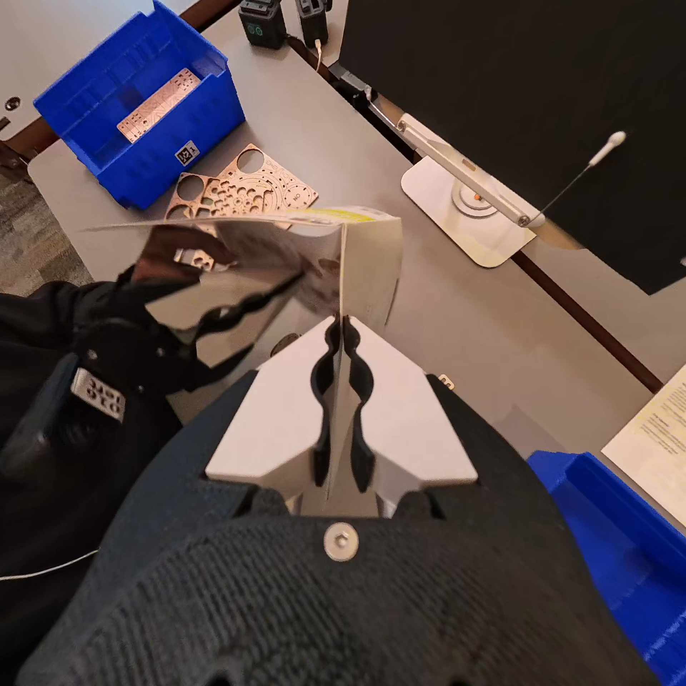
<question>Determine whether the table @ (x=445, y=334) is positioned at a distance of less than 21 centimetres from the camera.</question>
<answer>No</answer>
<question>how much further is the spot at (x=3, y=104) than the spot at (x=91, y=372) from the cam
(in cm) A rough figure will do. Say it as you would aloud.</question>
<answer>Thirty-nine centimetres</answer>
<question>Camera-to-spot at (x=287, y=122) range in cm? A rough figure will do. Say it as you would aloud.</question>
<answer>Fifty-five centimetres</answer>
<question>Work out how far the spot at (x=348, y=110) is from the camera's viewpoint. (in cm) A rough figure will do. Say it as you would aloud.</question>
<answer>Fifty-four centimetres</answer>
<question>Measure the spot at (x=76, y=178) to the table @ (x=445, y=334), straight line. (in cm) A rough figure will do. Say it as you would aloud.</question>
<answer>Seventy-seven centimetres</answer>
<question>Find out if the spot at (x=240, y=90) is farther than 100 centimetres from the camera</question>
<answer>No</answer>
